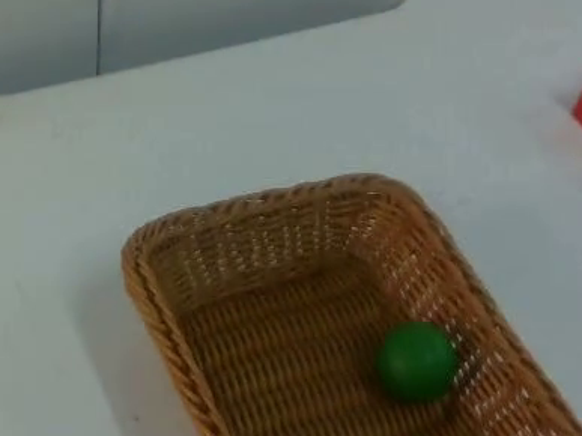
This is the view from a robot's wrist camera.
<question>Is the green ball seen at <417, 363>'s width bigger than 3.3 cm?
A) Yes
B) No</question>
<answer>A</answer>
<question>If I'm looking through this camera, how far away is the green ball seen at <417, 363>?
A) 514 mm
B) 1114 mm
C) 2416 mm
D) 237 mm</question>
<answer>A</answer>
